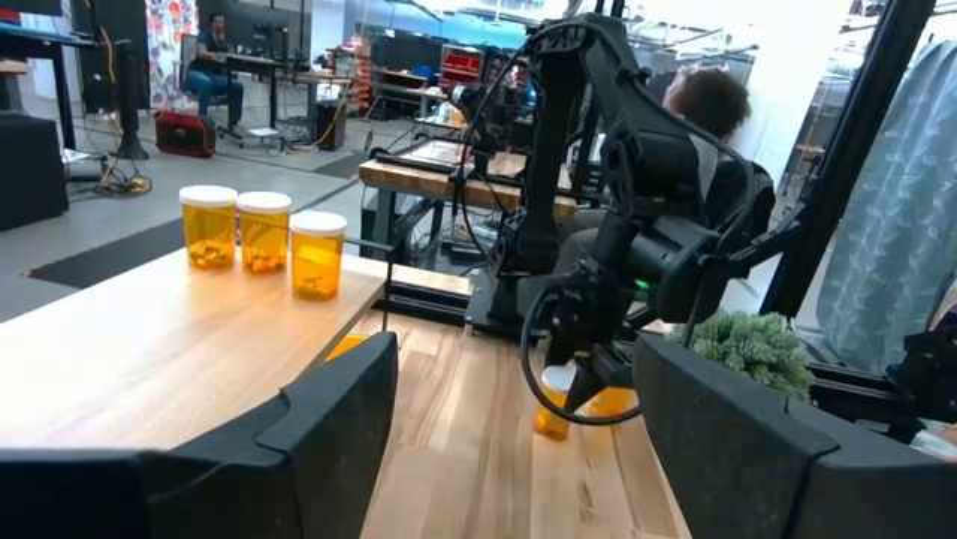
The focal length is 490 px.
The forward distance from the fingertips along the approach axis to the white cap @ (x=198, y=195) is 0.322 m.
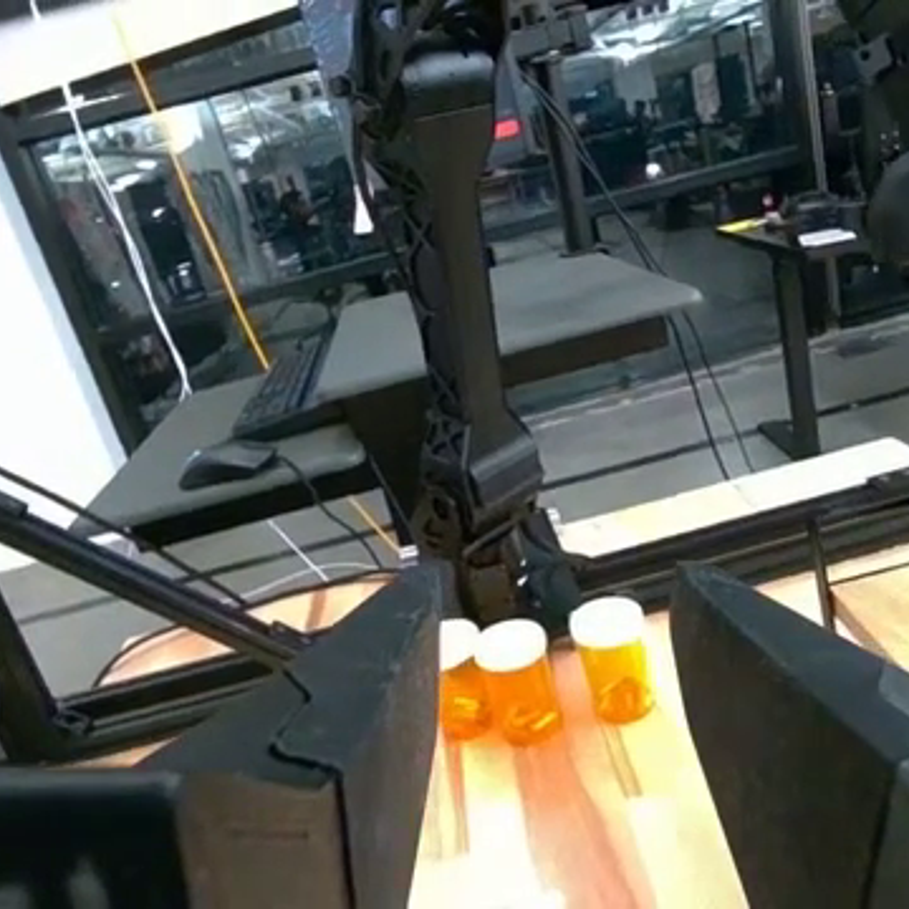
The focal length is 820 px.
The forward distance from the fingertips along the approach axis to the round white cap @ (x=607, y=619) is 0.339 m.
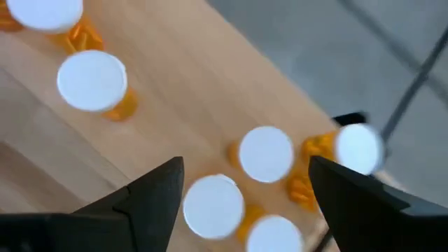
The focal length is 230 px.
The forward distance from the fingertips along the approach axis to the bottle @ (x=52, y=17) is 0.083 m.
